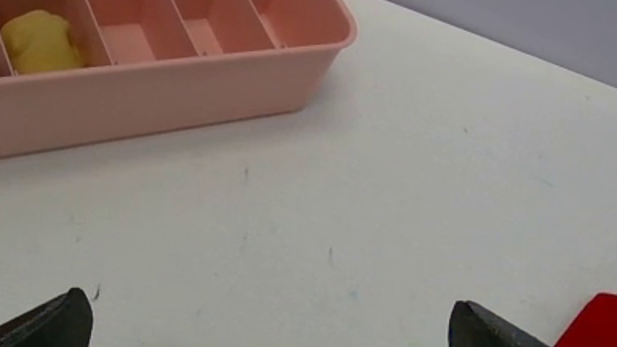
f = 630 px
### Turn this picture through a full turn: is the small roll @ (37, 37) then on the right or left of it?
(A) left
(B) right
A

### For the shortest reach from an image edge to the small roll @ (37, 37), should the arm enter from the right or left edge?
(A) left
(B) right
A

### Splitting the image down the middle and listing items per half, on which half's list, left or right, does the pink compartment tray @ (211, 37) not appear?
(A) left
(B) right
B

